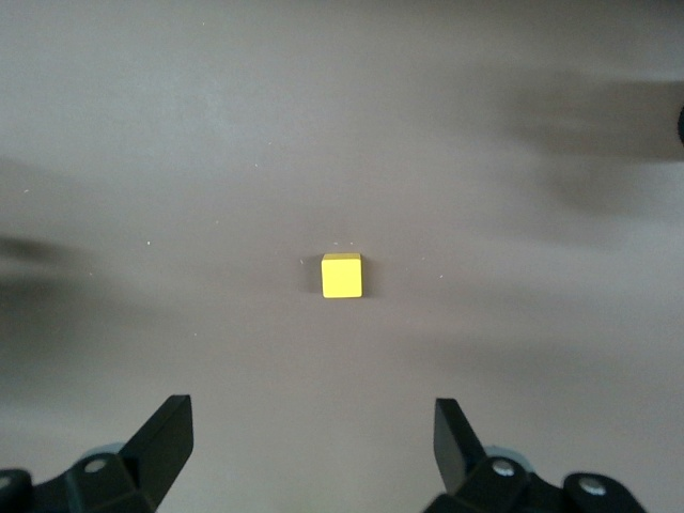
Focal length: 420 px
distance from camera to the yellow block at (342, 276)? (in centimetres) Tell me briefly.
The yellow block at (342, 276) lies at roughly 52.2 cm from the camera.
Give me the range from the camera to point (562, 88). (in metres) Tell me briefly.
Point (562, 88) sits 0.512 m from the camera.
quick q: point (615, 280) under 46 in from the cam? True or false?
True.
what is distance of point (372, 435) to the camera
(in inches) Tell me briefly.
Point (372, 435) is at a depth of 24.3 in.
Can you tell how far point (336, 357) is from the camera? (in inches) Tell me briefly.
In this image, the depth of point (336, 357) is roughly 23.5 in.
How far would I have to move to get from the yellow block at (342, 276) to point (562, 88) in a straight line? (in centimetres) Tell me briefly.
The distance of the yellow block at (342, 276) from point (562, 88) is about 36.2 cm.
